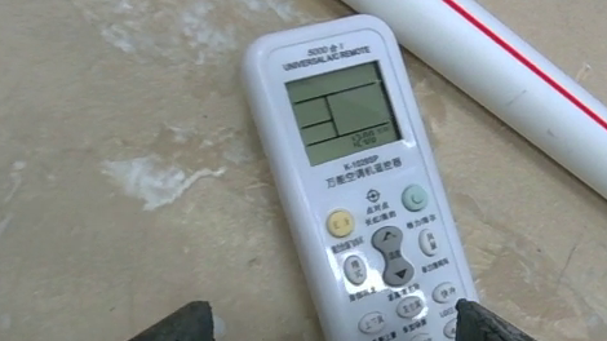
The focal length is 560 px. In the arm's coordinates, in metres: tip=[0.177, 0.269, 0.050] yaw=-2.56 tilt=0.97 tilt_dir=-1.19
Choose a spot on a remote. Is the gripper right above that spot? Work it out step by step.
Remote: pixel (323, 70)
Going straight down, the gripper lands at: (319, 313)
Gap right in the picture: about 0.000 m
Gap up in the picture: about 0.071 m
Picture right, in the arm's axes = (cos(yaw), sin(yaw)) = (cos(-2.56), sin(-2.56)) = (-0.836, -0.549)
Picture up, in the arm's axes = (-sin(yaw), cos(yaw)) = (0.549, -0.836)
Move = gap right * picture right + gap up * picture up = 0.000 * (-0.836, -0.549) + 0.071 * (0.549, -0.836) = (0.039, -0.059) m
Target = tip + move = (0.177, 0.269) + (0.039, -0.059) = (0.216, 0.210) m
Distance to move = sqrt(0.039^2 + (-0.059)^2) = 0.071 m
Lined up (within 0.02 m)? 0.071 >= 0.02, so no
